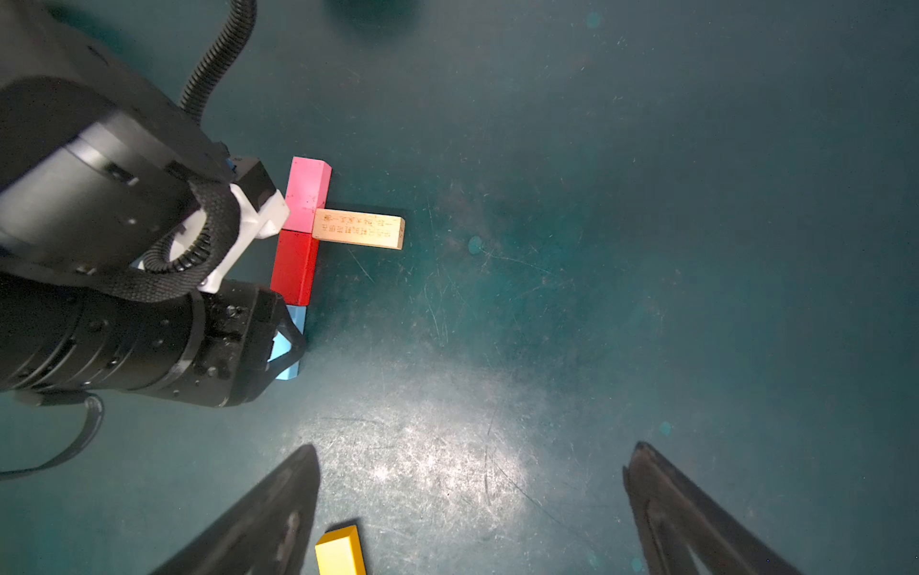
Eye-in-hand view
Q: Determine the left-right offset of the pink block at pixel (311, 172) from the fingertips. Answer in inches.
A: 5.4 left
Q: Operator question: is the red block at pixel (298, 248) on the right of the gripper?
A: no
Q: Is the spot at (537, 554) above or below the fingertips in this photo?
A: below
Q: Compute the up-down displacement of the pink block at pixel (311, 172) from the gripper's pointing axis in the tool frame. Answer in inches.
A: 1.7 up
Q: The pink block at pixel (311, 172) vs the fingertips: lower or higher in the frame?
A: higher
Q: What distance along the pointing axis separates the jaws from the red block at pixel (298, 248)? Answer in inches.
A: 8.0
